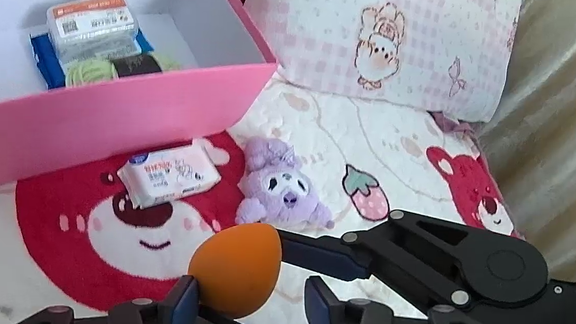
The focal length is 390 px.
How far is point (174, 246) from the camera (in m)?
0.33
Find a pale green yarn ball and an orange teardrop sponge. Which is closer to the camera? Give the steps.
Pale green yarn ball: pixel (88, 72), depth ≈ 28.8 cm
Orange teardrop sponge: pixel (235, 271), depth ≈ 16.6 cm
Compare the depths: 16.6 < 28.8
Closer: orange teardrop sponge
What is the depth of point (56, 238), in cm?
28.4
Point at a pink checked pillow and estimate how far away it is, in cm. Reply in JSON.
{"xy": [389, 5], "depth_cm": 49.1}
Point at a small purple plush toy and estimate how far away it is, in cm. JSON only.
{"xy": [282, 186], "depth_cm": 37.2}
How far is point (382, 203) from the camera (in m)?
0.47
